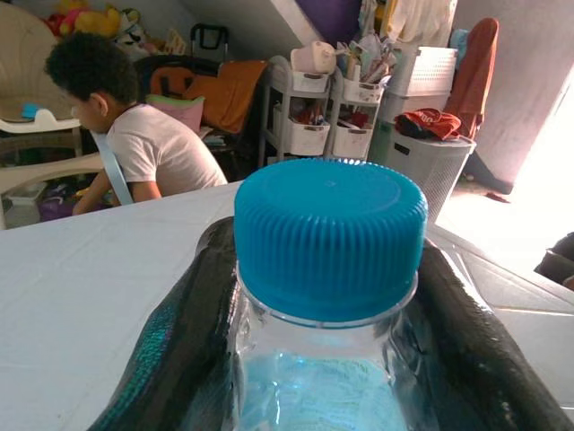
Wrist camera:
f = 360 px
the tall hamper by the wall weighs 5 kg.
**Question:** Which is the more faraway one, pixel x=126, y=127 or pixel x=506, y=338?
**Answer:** Pixel x=126, y=127 is more distant.

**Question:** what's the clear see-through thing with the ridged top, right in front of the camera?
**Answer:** it's a clear plastic bottle.

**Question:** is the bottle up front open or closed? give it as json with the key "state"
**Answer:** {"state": "closed"}

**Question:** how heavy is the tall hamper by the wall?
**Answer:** it weighs 5 kg.

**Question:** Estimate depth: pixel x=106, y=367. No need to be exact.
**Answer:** Pixel x=106, y=367 sits about 256 mm away.

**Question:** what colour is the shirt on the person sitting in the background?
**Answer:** the shirt is white.

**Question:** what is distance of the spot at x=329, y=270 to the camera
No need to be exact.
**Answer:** Maybe 57 mm.

